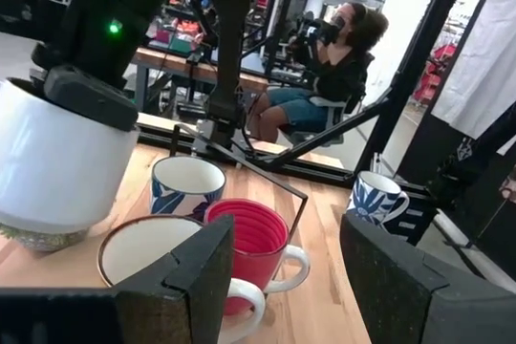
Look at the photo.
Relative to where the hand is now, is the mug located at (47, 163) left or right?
left

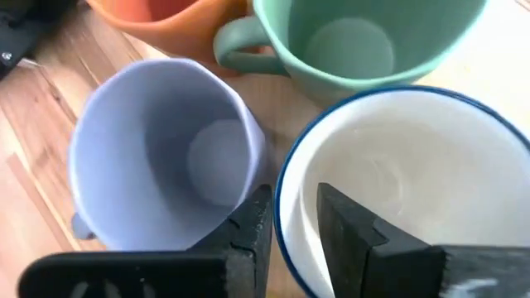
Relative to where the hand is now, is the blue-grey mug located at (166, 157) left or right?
left

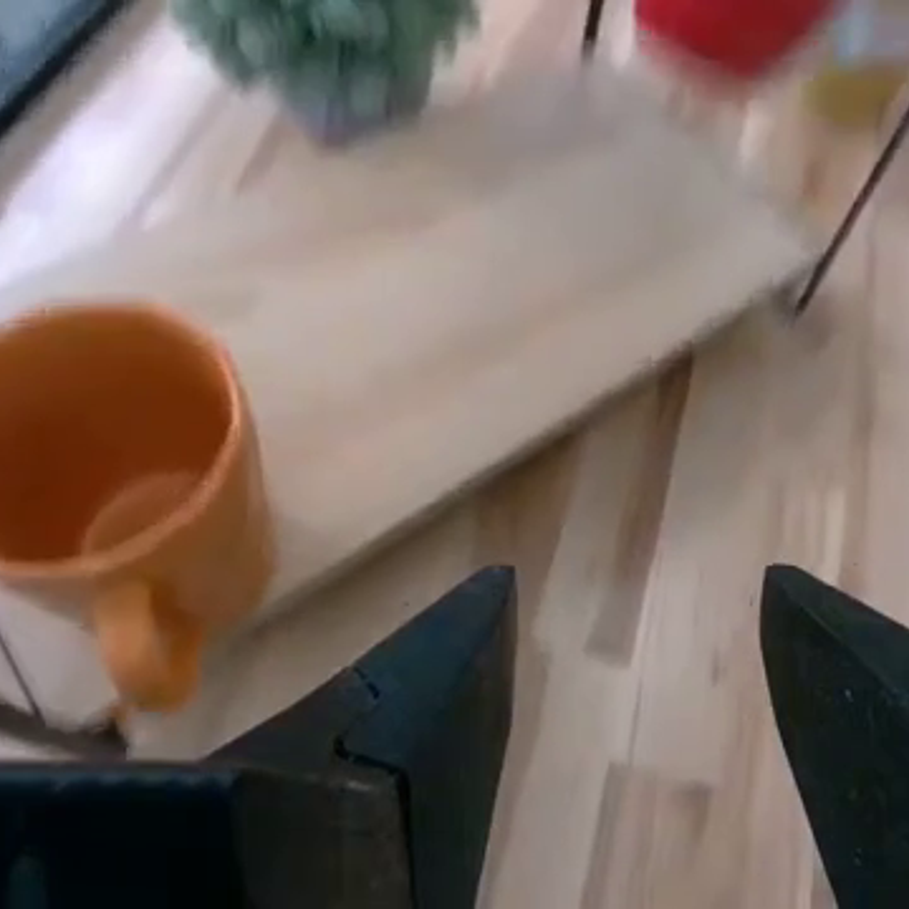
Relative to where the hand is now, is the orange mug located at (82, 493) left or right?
left

